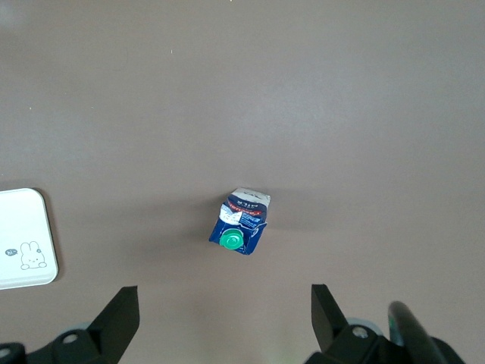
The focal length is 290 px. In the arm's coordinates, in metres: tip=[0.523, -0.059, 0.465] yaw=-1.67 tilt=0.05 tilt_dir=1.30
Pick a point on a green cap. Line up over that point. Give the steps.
Green cap: pixel (231, 239)
Spot straight below the gripper: (247, 190)
Gap right in the picture: about -0.020 m
Gap up in the picture: about -0.051 m
Picture right, in the arm's axes = (cos(yaw), sin(yaw)) = (cos(-1.67), sin(-1.67)) = (-0.099, -0.995)
Picture up, in the arm's axes = (-sin(yaw), cos(yaw)) = (0.995, -0.099)
Move = gap right * picture right + gap up * picture up = -0.020 * (-0.099, -0.995) + (-0.051) * (0.995, -0.099) = (-0.049, 0.025) m
Goal = tip + move = (0.523, -0.059) + (-0.049, 0.025) = (0.474, -0.034) m
Distance to move = sqrt((-0.049)^2 + 0.025^2) = 0.055 m
Already lined up (within 0.02 m)? 0.055 >= 0.02, so no
